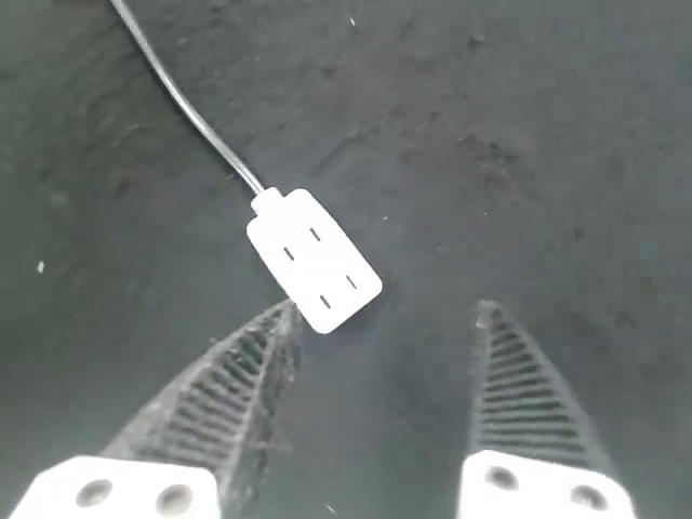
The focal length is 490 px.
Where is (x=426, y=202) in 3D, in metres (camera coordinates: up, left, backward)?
(0.020, -0.036, -0.203)

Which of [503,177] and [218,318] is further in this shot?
[503,177]

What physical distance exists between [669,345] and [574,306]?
1.84 inches

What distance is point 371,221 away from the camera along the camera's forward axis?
199 millimetres

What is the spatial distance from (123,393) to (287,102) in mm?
126

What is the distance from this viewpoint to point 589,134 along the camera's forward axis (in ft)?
0.706

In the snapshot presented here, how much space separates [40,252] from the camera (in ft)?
0.589

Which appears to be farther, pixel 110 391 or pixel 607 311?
pixel 607 311

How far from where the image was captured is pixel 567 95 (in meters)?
0.215

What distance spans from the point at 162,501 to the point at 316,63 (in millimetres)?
171

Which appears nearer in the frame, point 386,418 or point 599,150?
point 386,418

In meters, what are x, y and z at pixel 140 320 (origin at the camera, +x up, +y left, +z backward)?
(-0.025, 0.074, -0.182)

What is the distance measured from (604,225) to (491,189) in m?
0.053

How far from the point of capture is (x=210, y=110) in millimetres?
192

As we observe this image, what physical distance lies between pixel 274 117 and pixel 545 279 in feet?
0.429

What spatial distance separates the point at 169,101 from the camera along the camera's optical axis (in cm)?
19.0

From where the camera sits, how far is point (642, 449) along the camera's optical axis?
0.675ft

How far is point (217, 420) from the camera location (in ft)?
0.296

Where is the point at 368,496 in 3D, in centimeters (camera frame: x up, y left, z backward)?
(-9.4, -1.1, -18.9)

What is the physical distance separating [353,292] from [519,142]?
97 mm

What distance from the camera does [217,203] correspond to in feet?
0.624
